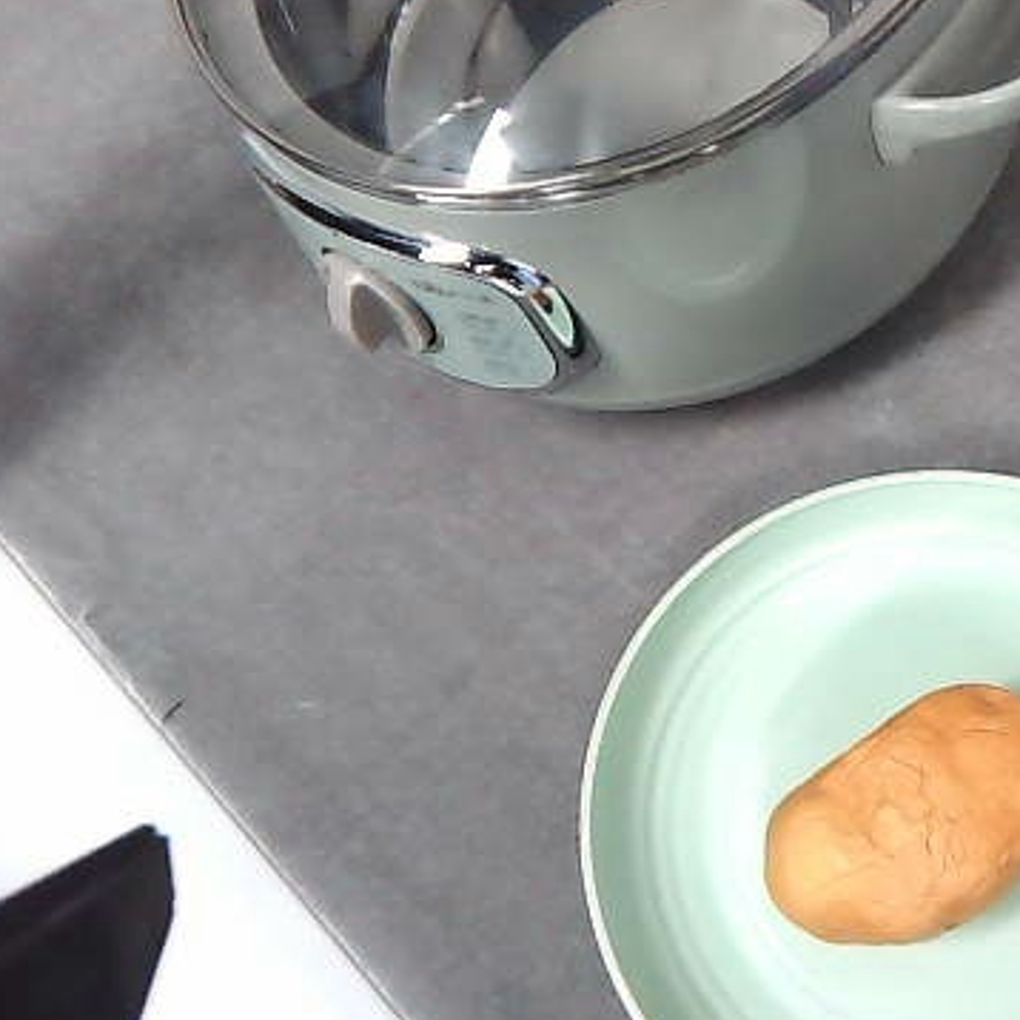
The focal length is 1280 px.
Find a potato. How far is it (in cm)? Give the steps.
Position in the image: (935, 810)
Edge pixels: (870, 737), (993, 901)
Span in the image = √((993 − 870)² + (901 − 737)²) = 205 px
Physical span ≈ 5.0 cm
Distance = focal length × physical span ÷ span in the image = 1280 × 5.0 ÷ 205 = 31.2 cm
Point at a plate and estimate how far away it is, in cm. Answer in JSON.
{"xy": [765, 1015], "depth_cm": 36.5}
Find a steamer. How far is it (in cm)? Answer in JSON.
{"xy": [708, 246], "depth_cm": 34.2}
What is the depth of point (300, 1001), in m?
0.405
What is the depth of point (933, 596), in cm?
39.0
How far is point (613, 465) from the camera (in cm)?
44.3
